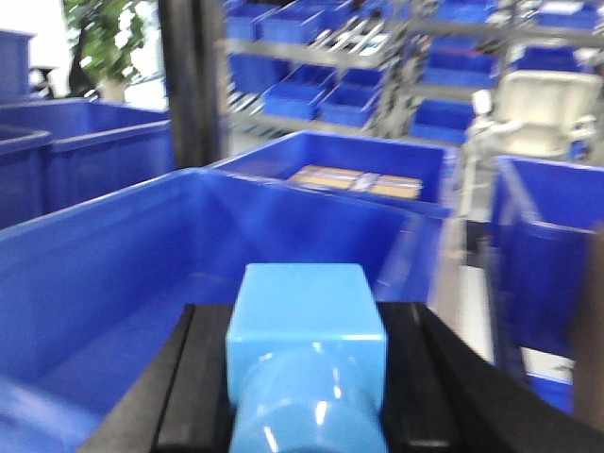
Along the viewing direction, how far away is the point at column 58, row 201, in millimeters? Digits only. 753
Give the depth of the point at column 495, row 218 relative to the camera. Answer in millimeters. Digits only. 842
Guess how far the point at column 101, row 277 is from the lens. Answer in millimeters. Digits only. 508
